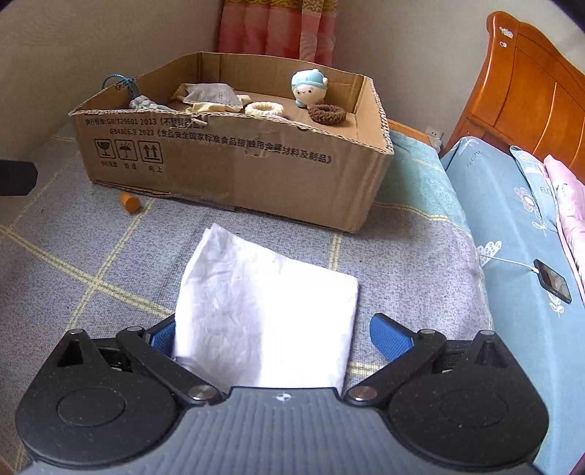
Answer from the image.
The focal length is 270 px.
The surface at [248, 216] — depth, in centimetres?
About 20.8 centimetres.
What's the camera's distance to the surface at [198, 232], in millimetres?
About 193 millimetres.
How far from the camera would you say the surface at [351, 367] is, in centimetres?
About 14.5 centimetres.
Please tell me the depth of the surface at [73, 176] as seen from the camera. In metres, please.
About 0.216 metres.
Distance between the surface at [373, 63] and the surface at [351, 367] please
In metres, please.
About 1.179 metres.
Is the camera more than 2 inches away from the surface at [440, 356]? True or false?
True.
